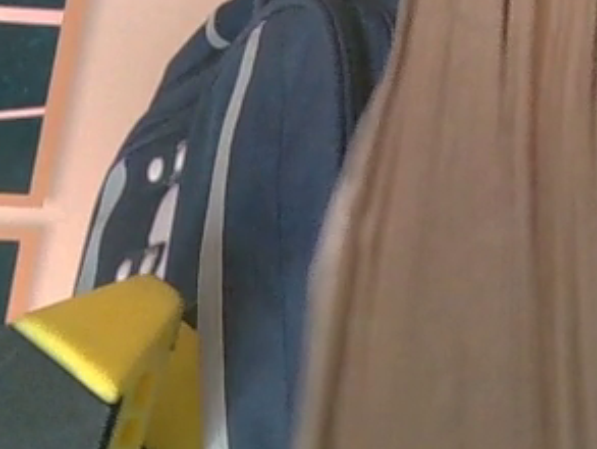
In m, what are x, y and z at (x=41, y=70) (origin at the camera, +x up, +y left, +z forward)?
(0.105, 0.171, 0.581)

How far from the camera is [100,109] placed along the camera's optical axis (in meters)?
0.611

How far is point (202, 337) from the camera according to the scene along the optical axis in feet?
0.933

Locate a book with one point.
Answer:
[512,182]

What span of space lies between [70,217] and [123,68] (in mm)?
134

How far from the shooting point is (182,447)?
0.277 m

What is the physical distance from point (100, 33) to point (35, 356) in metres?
0.400

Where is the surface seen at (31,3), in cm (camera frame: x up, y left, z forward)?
(14.3, 16.9, 55.1)

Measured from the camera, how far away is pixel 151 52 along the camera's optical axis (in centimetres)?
59.4

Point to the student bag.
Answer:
(278, 182)

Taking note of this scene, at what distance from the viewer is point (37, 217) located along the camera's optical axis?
2.144 ft

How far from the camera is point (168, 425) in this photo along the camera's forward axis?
277 mm

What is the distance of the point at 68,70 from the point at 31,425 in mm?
416

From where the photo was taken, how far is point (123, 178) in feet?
1.662

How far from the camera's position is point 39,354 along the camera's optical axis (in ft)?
0.713
